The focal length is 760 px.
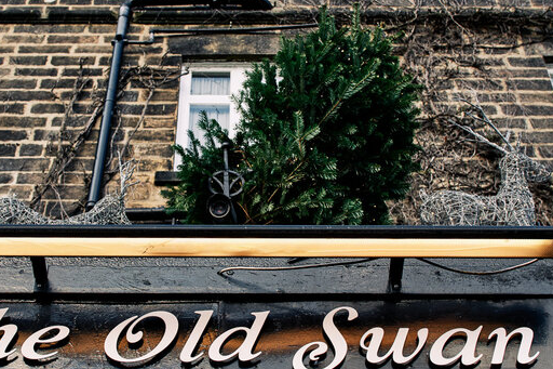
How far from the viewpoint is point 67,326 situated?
519 centimetres

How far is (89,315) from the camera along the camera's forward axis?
5.29 meters

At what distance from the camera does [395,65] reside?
6799mm

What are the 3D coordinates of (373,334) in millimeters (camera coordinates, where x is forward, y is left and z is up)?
(5192, -653, -1019)

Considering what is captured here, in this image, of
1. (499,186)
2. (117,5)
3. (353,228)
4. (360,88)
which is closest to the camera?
(353,228)

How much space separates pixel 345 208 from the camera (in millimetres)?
6088

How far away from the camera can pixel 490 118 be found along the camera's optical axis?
9342mm

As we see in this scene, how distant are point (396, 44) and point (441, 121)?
4.66 ft

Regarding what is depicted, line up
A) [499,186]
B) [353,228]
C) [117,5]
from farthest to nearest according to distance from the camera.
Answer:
[117,5] > [499,186] > [353,228]

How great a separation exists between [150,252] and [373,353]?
5.30ft

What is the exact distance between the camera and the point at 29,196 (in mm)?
8326

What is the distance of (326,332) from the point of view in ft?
17.1

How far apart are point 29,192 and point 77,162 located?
0.64 m

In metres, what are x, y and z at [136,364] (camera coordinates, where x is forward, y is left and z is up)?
(4.99, 0.93, -1.19)

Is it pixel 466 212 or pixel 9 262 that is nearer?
pixel 9 262

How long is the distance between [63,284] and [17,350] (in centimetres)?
58

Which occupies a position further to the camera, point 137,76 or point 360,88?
point 137,76

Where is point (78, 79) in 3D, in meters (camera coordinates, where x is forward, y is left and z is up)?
(9.45, 2.50, 1.32)

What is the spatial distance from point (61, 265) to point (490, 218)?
12.5 ft

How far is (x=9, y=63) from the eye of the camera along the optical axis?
9.54 metres

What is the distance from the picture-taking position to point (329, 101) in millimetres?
6350

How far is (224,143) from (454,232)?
225 cm

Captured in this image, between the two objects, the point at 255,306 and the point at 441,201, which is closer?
the point at 255,306
